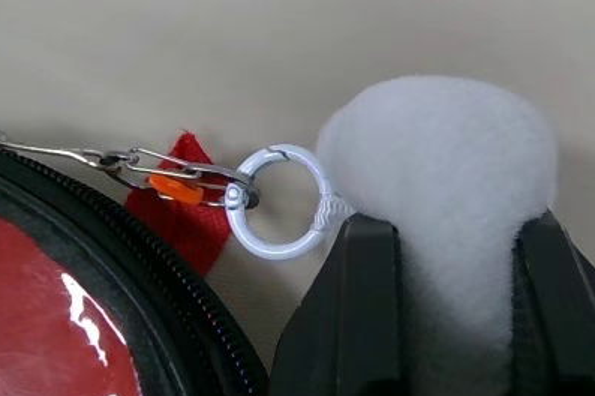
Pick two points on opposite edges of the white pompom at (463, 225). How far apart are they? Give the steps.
Physical size ≈ 4.1 cm
Opposite edges: (412, 76), (509, 360)
Size in pixels = √((509 − 412)² + (360 − 76)²) = 300 px
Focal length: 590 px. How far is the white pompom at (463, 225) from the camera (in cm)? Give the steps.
Distance = focal length × physical size / size in pixels = 590 × 4.1 / 300 = 8.1 cm
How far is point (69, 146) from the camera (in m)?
0.143
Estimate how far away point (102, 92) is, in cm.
14.6
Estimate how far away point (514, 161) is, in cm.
7.7
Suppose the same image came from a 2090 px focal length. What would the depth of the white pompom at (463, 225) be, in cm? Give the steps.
Distance = focal length × physical size / size in pixels = 2090 × 4.1 / 300 = 28.6 cm
